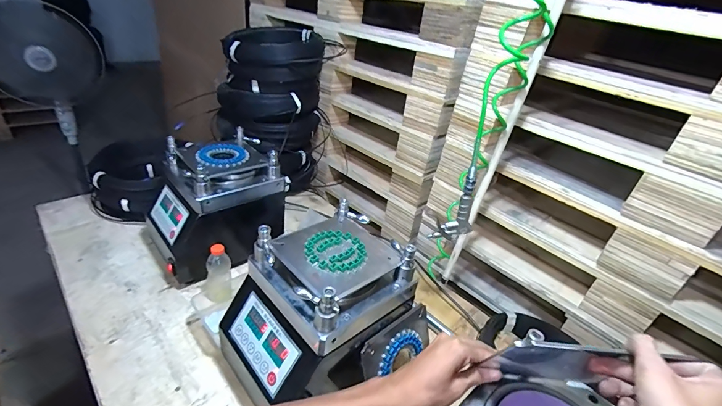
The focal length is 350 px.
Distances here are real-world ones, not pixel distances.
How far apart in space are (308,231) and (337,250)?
81mm

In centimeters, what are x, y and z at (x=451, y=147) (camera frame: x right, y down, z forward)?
(24.9, -15.4, 96.7)

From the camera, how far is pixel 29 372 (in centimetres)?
150.5

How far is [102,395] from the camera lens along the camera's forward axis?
0.611 meters

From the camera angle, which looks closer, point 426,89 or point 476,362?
point 476,362

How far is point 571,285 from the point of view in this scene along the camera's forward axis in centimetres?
90.5

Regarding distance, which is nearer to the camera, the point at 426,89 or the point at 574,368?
the point at 574,368

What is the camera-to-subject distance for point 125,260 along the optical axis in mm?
894

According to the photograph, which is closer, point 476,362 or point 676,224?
point 476,362

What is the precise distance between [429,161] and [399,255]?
49.9 cm

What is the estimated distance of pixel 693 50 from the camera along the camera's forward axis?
929 mm

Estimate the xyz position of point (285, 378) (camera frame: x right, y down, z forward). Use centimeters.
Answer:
(-11.4, 26.5, 52.9)

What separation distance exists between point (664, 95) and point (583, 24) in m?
0.578

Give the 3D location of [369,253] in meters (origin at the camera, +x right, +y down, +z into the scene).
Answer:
(0.015, 0.087, 0.601)

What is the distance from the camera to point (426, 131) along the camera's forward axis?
101.8 cm

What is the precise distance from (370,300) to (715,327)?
2.106 ft

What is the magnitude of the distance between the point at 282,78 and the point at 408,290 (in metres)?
0.783

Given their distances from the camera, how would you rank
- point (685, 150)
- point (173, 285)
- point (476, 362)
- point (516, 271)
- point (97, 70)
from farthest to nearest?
point (97, 70), point (516, 271), point (173, 285), point (685, 150), point (476, 362)

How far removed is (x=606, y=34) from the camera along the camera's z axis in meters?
1.044

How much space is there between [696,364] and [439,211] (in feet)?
2.474

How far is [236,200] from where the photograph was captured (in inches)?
32.43

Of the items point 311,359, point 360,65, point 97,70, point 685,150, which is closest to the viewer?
point 311,359

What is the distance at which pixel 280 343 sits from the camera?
55.6 centimetres
